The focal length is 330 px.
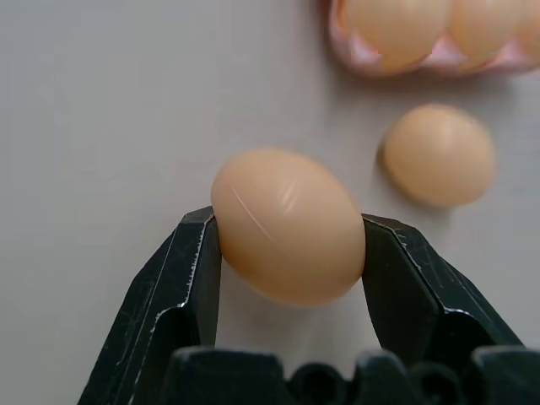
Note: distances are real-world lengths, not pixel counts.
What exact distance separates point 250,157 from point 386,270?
0.04 meters

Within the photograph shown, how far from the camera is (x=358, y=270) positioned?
0.288ft

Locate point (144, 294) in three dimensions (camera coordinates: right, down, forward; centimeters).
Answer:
(-2.3, 1.8, 6.4)

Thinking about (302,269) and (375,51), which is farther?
(375,51)

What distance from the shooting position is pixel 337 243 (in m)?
0.08

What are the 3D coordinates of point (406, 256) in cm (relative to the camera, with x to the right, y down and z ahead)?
(3.0, 1.2, 7.1)

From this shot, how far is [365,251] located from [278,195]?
0.03 m

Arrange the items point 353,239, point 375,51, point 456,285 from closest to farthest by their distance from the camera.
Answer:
point 456,285
point 353,239
point 375,51

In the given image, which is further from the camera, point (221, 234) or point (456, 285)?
point (221, 234)

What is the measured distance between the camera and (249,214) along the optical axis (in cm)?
8.3

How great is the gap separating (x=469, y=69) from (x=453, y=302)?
5.69 inches

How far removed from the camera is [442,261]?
0.226ft

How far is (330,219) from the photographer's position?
0.08m

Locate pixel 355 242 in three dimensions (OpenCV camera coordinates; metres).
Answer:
(0.023, 0.010, 0.085)

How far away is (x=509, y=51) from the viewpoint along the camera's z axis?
163 millimetres

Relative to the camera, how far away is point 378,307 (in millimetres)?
81

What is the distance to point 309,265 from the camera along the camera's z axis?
8.2cm

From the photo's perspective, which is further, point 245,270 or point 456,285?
point 245,270

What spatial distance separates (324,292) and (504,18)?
15.2cm

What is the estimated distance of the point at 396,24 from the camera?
0.441 feet

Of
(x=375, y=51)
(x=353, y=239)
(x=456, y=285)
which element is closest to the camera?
(x=456, y=285)
